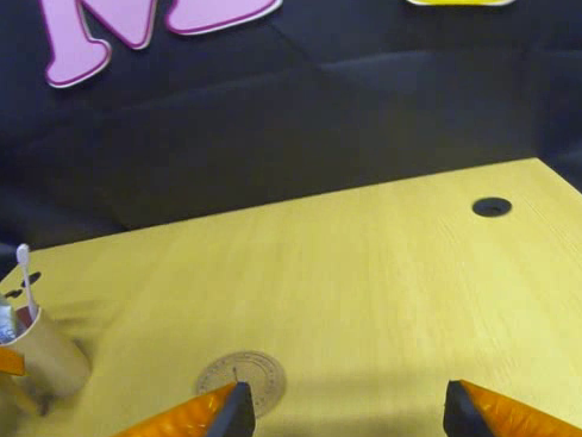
### Estimate how far from the lens the spot at pixel 490,435 is.
About 89 mm from the camera.

### From where this photo was taken, how far away is the spot at pixel 546,311?
Maybe 282 mm.

### Estimate depth: the spot at pixel 386,12.
That's 418 mm.

### Depth reading at the spot at pixel 536,169?
Roughly 508 mm from the viewpoint.

### Let me know whether the spot at pixel 254,147 is farther from the camera than 1400 mm. (Y/N)
N

